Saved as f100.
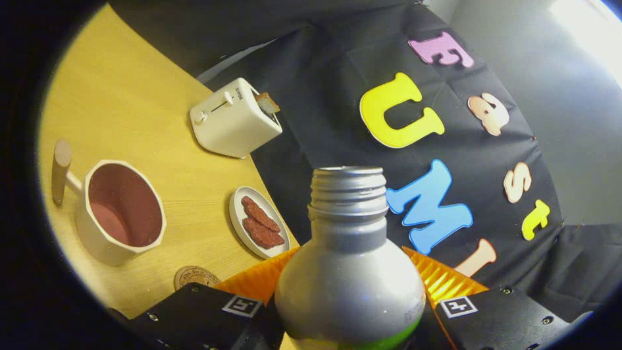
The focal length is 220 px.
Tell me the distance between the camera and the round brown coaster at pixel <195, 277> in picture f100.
23.5 centimetres
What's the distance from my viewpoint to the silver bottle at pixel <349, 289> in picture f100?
7.1 centimetres
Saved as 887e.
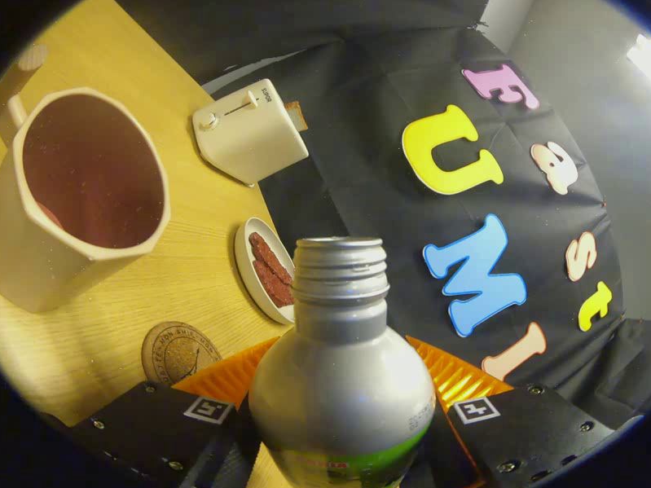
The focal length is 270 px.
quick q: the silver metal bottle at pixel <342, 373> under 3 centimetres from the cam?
no
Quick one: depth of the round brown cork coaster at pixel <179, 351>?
17.6 centimetres
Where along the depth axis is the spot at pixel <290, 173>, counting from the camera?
72.5 centimetres
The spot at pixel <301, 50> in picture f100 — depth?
84.1 centimetres
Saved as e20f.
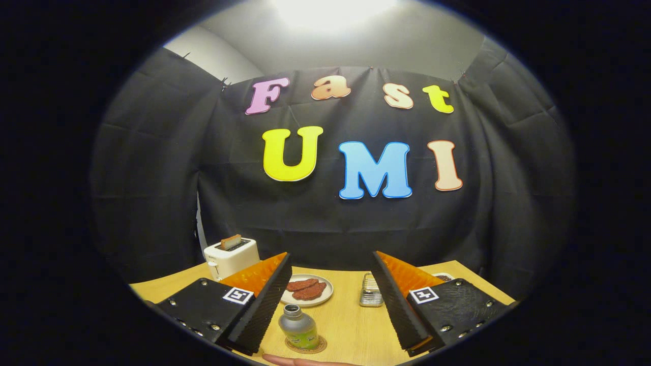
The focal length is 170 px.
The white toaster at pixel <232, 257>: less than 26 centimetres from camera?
no
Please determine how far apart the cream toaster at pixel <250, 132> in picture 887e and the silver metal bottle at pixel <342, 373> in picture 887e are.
39.8 centimetres
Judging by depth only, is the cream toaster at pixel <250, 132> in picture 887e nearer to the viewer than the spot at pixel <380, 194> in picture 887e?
yes
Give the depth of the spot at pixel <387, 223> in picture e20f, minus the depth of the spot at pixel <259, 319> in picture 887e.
36.2 centimetres
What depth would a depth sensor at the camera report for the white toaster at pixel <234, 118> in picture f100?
43.5 centimetres
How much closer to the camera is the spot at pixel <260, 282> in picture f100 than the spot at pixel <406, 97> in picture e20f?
64.0 centimetres
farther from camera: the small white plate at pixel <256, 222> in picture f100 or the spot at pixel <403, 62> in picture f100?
the spot at pixel <403, 62> in picture f100
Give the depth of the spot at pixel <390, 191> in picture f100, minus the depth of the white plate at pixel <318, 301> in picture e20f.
35.6 centimetres
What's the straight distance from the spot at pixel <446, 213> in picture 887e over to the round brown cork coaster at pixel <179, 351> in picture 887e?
72.7 centimetres
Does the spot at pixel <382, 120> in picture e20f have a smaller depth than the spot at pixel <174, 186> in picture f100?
no
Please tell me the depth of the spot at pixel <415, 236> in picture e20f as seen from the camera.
67.6 centimetres
